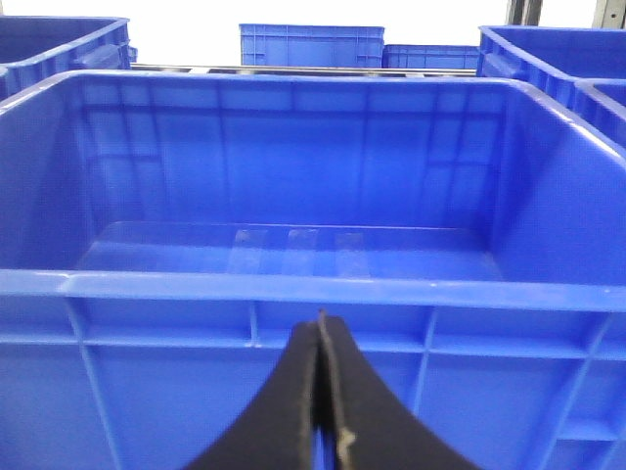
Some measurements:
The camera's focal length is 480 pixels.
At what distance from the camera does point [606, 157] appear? Approx. 30.2 cm.
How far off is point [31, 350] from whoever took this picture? Approx. 19.5 cm.
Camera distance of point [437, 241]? Approx. 50.1 cm.
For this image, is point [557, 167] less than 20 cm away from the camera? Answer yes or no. No.
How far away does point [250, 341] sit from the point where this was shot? Approx. 19.0 cm.
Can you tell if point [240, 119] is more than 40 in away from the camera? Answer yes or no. No.
